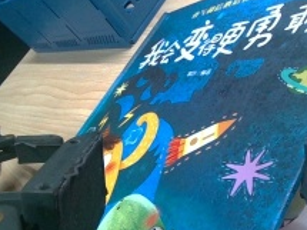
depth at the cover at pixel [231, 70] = 7.2 inches
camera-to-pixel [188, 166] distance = 6.0 inches
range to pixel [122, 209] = 6.6 inches
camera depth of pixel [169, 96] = 8.3 inches
